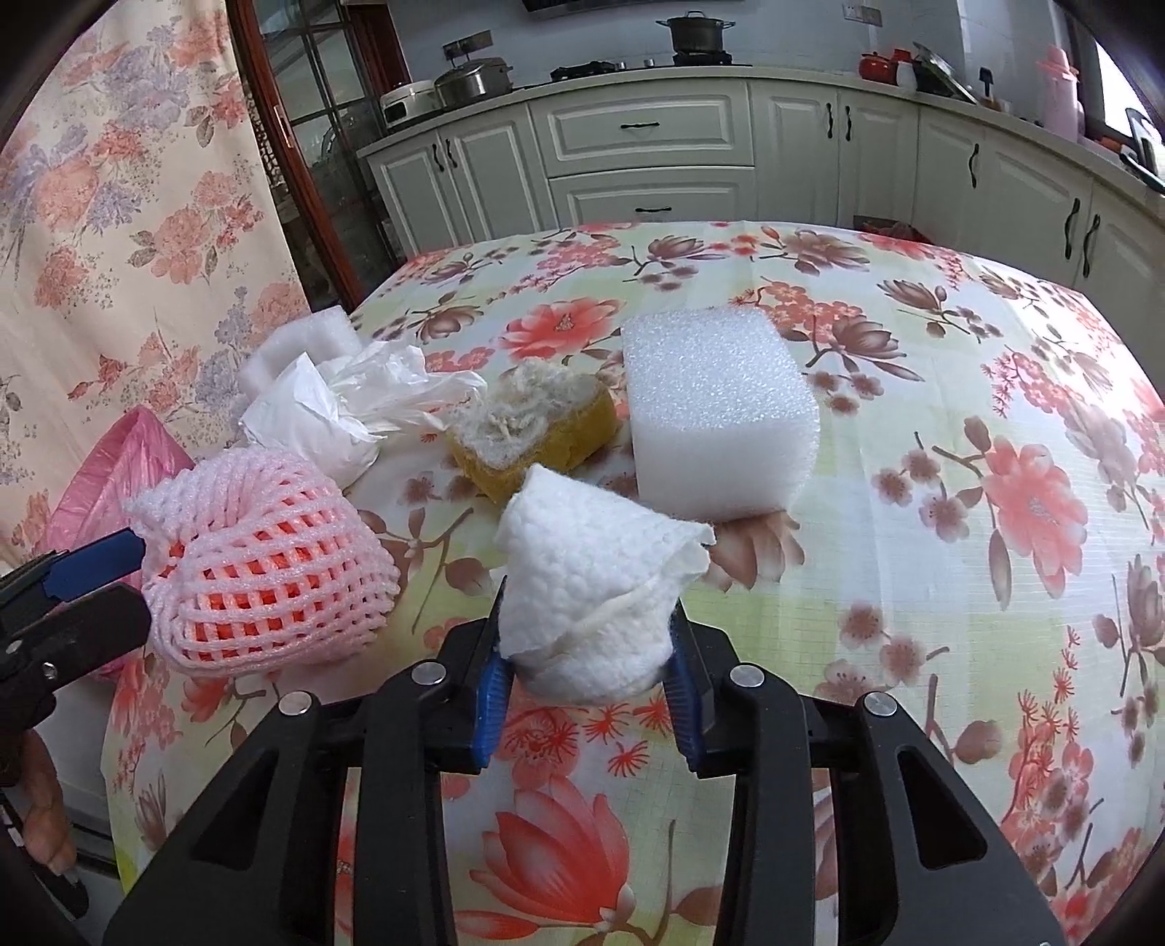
Operator: More than 6 cm wide: is that true of the white tissue wad at pixel (601, 570)? Format: JSON
Robot: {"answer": false}
Operator: Between the white foam block at pixel (726, 425) and the white tissue wad at pixel (601, 570), which is nearer the lens? Format: JSON
Robot: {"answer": "white tissue wad"}
